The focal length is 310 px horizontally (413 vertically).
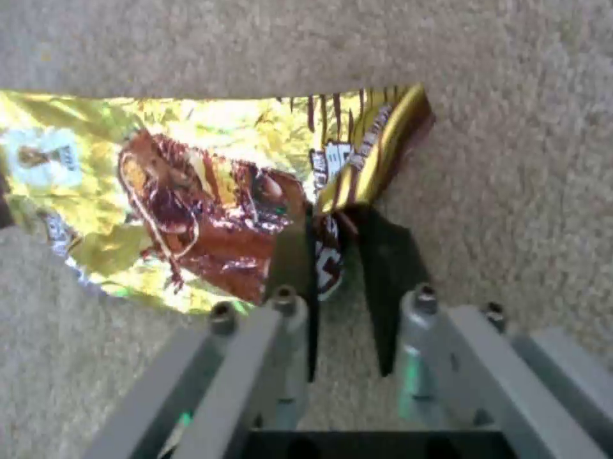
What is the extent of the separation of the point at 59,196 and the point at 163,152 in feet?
0.202

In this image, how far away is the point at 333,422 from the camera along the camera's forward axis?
0.127 meters

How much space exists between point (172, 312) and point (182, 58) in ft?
0.302

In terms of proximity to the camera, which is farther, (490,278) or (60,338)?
(60,338)

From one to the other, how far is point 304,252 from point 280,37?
79 mm

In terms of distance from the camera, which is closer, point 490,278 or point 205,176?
point 490,278

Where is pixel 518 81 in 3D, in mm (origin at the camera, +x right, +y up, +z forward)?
(75, 40, 110)

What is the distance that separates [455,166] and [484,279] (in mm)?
32

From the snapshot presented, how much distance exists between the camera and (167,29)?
0.156m

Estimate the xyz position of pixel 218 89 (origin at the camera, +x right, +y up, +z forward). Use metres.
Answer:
(-0.041, 0.049, 0.143)

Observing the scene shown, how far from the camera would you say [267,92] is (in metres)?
0.137

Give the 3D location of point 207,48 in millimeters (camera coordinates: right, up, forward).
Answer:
(-48, 66, 149)

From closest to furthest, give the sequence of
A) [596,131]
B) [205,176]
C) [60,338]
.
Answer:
[596,131]
[205,176]
[60,338]

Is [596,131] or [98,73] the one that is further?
[98,73]

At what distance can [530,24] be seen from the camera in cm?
11.1

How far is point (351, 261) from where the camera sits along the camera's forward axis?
0.410ft

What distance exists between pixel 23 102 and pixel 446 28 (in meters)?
0.207

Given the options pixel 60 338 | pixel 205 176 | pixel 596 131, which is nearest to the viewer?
pixel 596 131

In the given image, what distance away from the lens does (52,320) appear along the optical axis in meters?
0.167

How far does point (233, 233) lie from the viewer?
0.135 m

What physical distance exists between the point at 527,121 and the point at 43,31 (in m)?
0.239

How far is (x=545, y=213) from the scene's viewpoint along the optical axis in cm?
10.5

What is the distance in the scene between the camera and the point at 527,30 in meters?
0.111
